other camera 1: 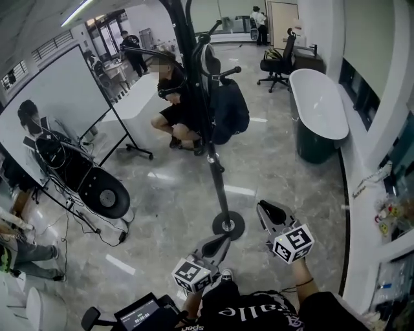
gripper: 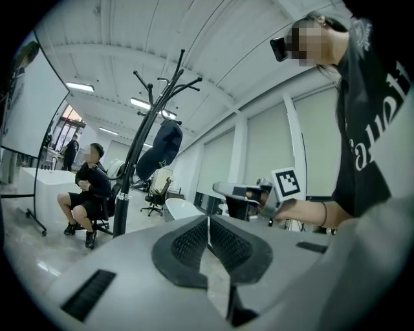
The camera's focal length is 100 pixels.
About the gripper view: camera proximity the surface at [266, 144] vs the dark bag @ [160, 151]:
the dark bag @ [160, 151]
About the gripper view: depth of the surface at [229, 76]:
1.37 metres
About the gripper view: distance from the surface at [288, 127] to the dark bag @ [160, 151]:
1.61 metres
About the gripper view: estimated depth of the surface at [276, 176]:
0.18 metres
